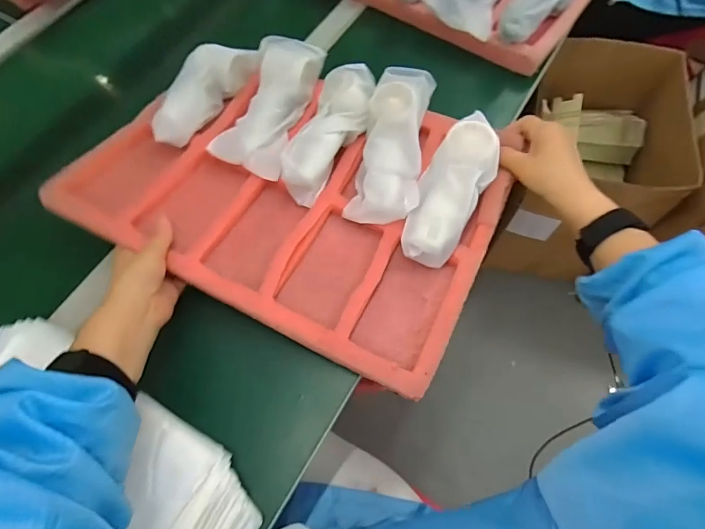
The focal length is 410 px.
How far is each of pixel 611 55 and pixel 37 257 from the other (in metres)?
1.23

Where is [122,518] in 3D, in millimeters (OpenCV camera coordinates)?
(-163, 180, 292)

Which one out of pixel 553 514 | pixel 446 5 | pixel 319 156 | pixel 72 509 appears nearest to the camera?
pixel 72 509

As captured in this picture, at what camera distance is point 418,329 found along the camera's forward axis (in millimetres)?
445

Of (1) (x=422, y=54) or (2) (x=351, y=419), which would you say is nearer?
(1) (x=422, y=54)

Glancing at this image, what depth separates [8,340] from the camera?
0.44 m

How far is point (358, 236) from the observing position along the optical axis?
0.49 metres

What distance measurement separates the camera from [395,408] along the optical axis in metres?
1.14

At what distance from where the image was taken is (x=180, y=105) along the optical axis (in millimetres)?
497

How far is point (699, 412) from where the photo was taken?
0.24m

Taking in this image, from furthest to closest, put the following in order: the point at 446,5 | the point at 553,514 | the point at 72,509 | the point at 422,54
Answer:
the point at 422,54
the point at 446,5
the point at 553,514
the point at 72,509

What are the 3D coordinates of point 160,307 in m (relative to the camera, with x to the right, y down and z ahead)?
(-0.188, 0.042, 0.403)

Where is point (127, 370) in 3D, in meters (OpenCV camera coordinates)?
(-0.190, 0.089, 0.348)

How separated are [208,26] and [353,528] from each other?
2.966 ft

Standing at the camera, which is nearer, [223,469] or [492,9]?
[223,469]

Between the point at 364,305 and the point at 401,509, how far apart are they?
0.29 meters

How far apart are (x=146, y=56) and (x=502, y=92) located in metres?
0.64

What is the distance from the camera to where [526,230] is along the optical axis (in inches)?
38.18

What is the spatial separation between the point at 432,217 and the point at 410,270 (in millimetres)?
64

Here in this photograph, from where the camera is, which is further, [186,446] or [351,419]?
[351,419]

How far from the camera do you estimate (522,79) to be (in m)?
0.58

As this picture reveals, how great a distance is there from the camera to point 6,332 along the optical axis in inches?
17.48

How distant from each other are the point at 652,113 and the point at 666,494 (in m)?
0.99
